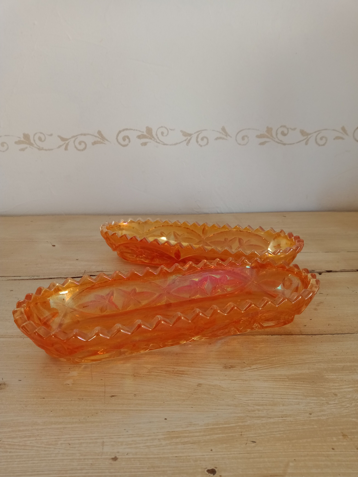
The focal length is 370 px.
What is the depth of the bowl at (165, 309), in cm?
28.5
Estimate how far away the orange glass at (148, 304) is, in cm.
28.5
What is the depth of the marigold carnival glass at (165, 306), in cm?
28.5
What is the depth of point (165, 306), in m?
0.268
